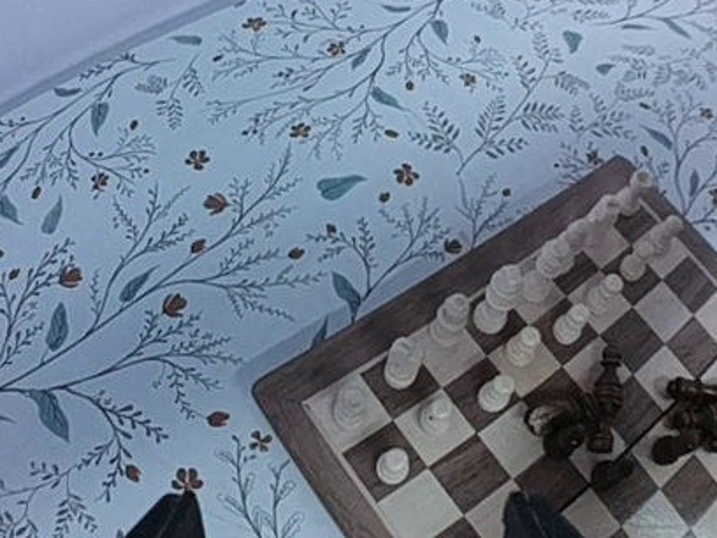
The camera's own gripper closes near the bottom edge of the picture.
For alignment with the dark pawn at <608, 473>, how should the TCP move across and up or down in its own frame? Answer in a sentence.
Aligning the claw with the dark pawn at <608, 473> in the end effector's frame takes 5.0 inches right and 5.5 inches down.
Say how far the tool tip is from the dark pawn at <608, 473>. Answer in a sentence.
The Euclidean distance from the gripper fingertips to the dark pawn at <608, 473> is 8.9 inches.
